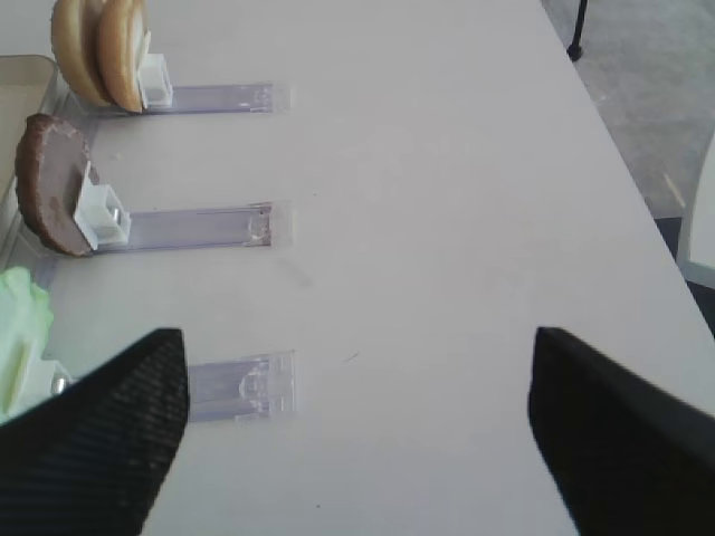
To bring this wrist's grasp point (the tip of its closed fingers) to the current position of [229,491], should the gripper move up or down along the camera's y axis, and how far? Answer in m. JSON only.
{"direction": "down", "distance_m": 0.093}

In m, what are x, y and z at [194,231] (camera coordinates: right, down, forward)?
(-0.110, -0.013, 0.364)

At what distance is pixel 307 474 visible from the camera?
0.909 feet

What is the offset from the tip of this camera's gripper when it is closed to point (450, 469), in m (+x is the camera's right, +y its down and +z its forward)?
(0.047, 0.088, 0.161)

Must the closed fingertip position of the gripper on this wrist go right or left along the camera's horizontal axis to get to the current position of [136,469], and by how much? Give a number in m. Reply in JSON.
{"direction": "left", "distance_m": 0.039}

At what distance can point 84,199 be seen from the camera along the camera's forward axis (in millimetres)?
319

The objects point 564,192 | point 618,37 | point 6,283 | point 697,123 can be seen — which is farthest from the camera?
point 618,37

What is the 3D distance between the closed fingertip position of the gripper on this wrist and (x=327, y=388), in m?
0.188

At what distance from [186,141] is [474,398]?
280mm

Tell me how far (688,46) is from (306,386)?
212.1 centimetres

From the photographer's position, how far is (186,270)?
345 mm

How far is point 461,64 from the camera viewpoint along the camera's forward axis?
0.498 metres

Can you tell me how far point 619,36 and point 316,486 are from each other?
6.747 ft

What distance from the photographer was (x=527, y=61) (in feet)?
1.653

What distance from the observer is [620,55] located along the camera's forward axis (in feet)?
6.006

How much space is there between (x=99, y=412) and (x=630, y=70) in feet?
6.628

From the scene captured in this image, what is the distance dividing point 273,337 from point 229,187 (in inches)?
5.04

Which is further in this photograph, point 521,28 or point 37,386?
point 521,28

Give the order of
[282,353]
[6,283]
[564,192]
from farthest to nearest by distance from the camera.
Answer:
[564,192]
[282,353]
[6,283]

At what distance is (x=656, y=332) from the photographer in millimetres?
339

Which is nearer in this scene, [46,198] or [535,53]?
[46,198]

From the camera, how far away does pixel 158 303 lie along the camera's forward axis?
1.082ft

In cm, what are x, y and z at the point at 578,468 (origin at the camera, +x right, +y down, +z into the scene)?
(4.0, 4.0, 10.1)

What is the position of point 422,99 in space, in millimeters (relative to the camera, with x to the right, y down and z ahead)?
(53, -128, 463)

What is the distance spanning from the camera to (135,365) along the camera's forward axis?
0.097 m

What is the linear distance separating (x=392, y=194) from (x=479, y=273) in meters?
0.086

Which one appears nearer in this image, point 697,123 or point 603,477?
point 603,477
